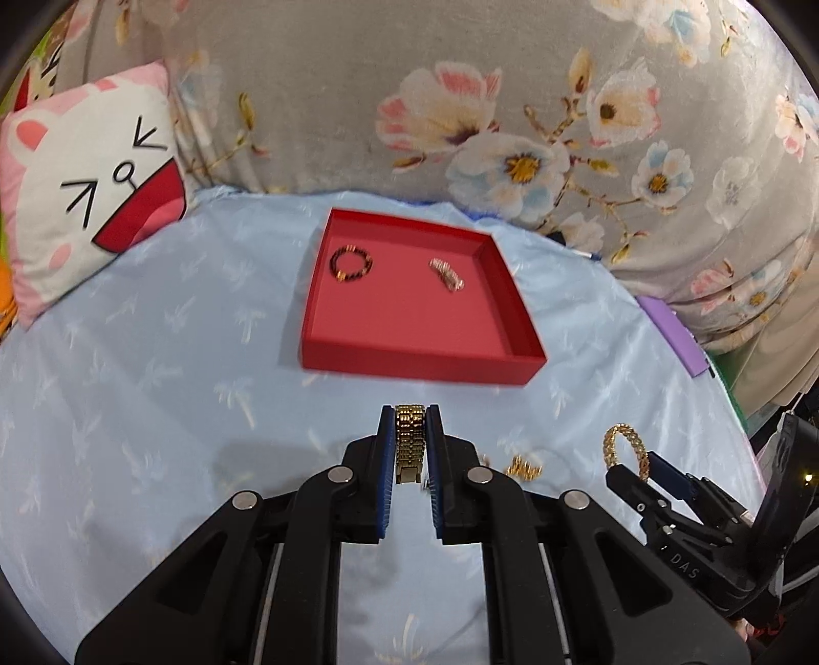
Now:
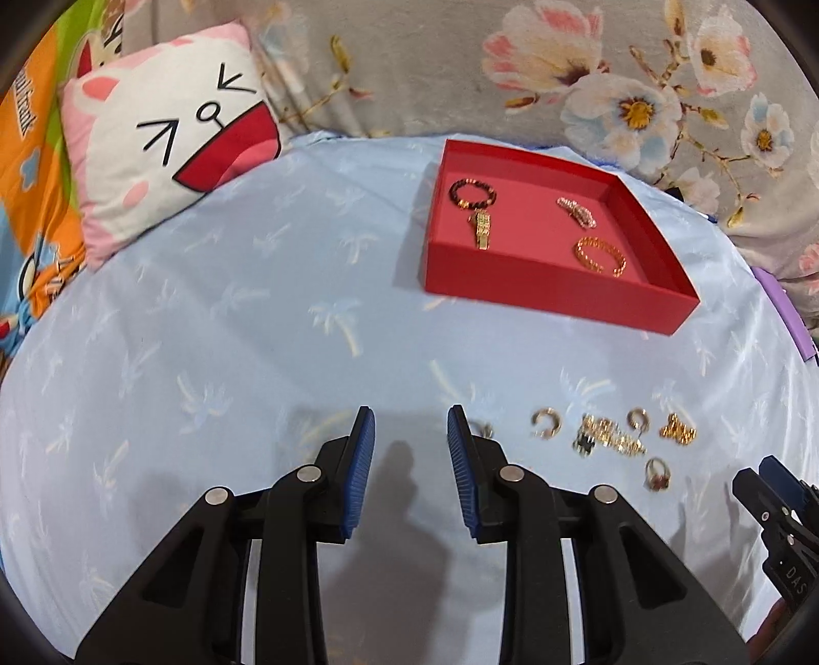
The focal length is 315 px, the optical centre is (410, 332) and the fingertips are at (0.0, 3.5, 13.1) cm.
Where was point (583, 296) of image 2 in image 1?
[435, 367]
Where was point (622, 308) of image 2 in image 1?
[471, 373]
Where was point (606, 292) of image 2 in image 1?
[452, 365]
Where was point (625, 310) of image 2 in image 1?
[475, 374]
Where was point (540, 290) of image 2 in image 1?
[394, 366]
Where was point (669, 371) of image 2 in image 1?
[518, 419]
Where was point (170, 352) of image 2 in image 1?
[111, 424]
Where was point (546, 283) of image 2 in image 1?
[398, 362]
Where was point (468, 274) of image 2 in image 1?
[335, 358]
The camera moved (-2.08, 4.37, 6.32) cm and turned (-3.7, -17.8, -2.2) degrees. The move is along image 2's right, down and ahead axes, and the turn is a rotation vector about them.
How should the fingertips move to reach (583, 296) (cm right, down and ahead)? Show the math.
Match in image 1: (435, 367)
Lens distortion: too large to triangulate
Depth by eye ≈ 20.9 cm
Right of the camera ≈ 13.0 cm
Down from the camera ≈ -2.7 cm
Offset = (right, down, depth) − fingertips = (13.0, -2.7, 20.9) − (0.0, 3.5, 13.1) = (13.0, -6.2, 7.8) cm
If I closed now, would that point be between the fingertips? no
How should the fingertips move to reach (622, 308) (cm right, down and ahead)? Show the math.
Match in image 1: (471, 373)
Lens distortion: too large to triangulate
Depth by eye ≈ 20.9 cm
Right of the camera ≈ 16.9 cm
Down from the camera ≈ -1.9 cm
Offset = (right, down, depth) − fingertips = (16.9, -1.9, 20.9) − (0.0, 3.5, 13.1) = (16.9, -5.4, 7.8) cm
If I closed now, would that point be between the fingertips? no
